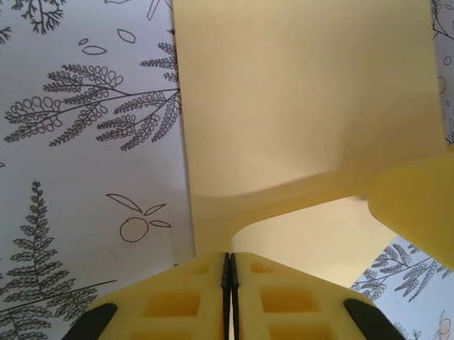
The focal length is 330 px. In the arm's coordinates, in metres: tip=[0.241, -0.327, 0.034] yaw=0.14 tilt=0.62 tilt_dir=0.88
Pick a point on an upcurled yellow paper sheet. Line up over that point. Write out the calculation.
Upcurled yellow paper sheet: at (308, 76)
Spot straight below the gripper: (204, 246)
Error right in the picture ≈ 0.043 m
Error up in the picture ≈ 0.060 m
Picture right, in the arm's axes = (cos(yaw), sin(yaw)) = (cos(0.14), sin(0.14)) = (0.990, 0.140)
Picture up, in the arm's axes = (-sin(yaw), cos(yaw)) = (-0.140, 0.990)
Move = error right * picture right + error up * picture up = 0.043 * (0.990, 0.140) + 0.060 * (-0.140, 0.990) = (0.034, 0.065) m
Target = tip + move = (0.241, -0.327) + (0.034, 0.065) = (0.275, -0.262) m
Length of the move = sqrt(0.034^2 + 0.065^2) = 0.073 m
Lined up to begin with (within 0.02 m)? 0.073 >= 0.02, so no
